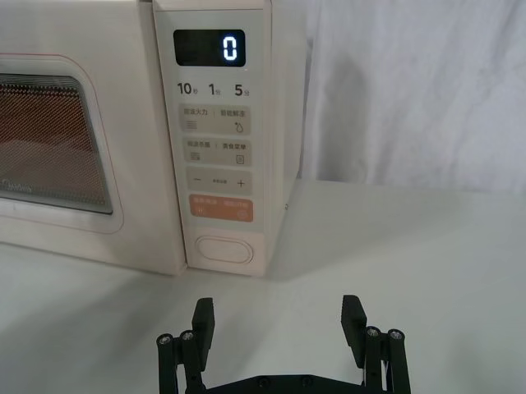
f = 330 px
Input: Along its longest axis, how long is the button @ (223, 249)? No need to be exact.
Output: 2 inches
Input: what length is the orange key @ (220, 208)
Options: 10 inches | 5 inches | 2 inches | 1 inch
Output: 2 inches
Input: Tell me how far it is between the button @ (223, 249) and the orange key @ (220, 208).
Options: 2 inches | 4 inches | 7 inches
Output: 2 inches
